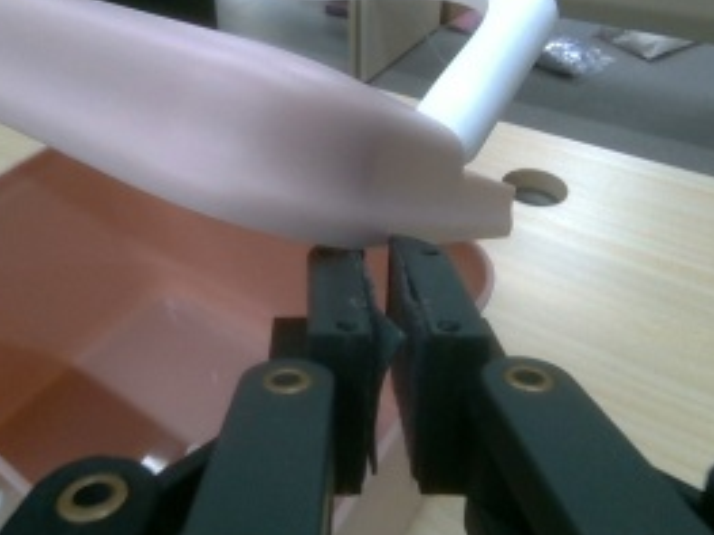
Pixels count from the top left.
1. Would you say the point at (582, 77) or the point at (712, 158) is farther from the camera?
the point at (582, 77)
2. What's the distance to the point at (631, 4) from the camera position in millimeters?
1395 mm
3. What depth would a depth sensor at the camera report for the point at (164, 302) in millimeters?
367 mm
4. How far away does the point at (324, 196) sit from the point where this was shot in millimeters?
94 mm
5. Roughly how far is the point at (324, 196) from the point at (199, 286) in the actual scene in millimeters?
286 mm
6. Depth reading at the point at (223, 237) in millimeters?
335 mm
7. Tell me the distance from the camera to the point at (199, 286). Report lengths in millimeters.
364 mm
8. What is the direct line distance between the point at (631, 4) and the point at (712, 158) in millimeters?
466 mm
